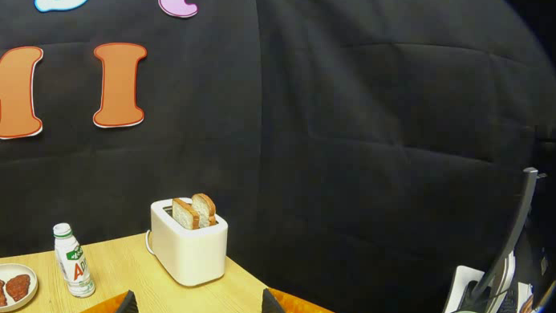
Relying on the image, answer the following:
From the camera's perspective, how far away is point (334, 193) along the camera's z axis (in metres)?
0.85

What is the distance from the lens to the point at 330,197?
862 mm

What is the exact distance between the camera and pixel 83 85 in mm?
558

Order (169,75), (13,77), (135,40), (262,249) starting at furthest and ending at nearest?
1. (262,249)
2. (169,75)
3. (135,40)
4. (13,77)

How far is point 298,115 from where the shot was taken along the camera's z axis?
932mm

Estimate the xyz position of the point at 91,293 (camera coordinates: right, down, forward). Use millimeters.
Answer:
(-378, 338, 364)

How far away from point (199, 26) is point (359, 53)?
0.57 metres

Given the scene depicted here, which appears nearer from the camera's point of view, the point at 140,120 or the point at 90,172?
the point at 90,172

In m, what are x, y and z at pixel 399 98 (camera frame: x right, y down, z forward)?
(0.392, -0.204, 0.710)

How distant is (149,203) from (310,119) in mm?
655

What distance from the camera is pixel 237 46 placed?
933mm

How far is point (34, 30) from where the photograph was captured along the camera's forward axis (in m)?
0.40

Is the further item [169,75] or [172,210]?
[169,75]

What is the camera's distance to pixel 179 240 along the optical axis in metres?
0.44

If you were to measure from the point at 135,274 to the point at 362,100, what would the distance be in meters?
0.86

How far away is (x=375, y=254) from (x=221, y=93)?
0.83 m

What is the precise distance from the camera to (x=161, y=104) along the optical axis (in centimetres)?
75.6

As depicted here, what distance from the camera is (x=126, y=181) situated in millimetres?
708

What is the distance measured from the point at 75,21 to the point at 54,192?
24.42 inches

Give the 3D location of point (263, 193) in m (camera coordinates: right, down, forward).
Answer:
(-0.057, 0.171, 1.037)

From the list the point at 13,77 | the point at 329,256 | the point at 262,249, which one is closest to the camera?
the point at 13,77

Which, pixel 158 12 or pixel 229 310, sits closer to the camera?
pixel 229 310

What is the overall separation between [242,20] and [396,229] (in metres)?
1.03
